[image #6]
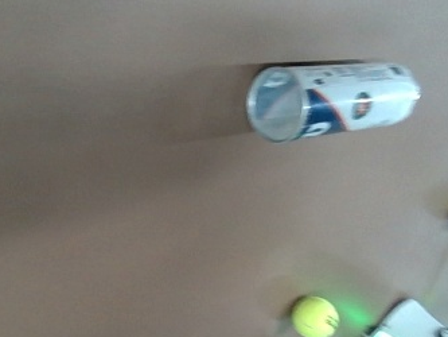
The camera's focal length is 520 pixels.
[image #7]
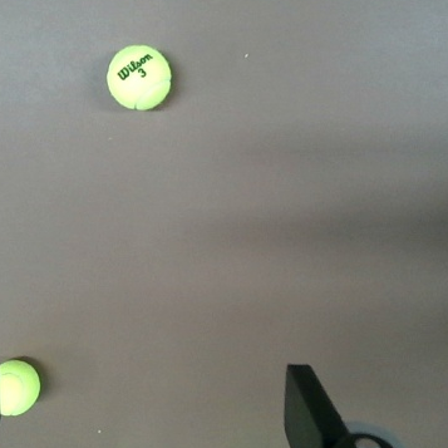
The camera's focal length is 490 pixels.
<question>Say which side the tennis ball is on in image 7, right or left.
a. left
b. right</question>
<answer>a</answer>
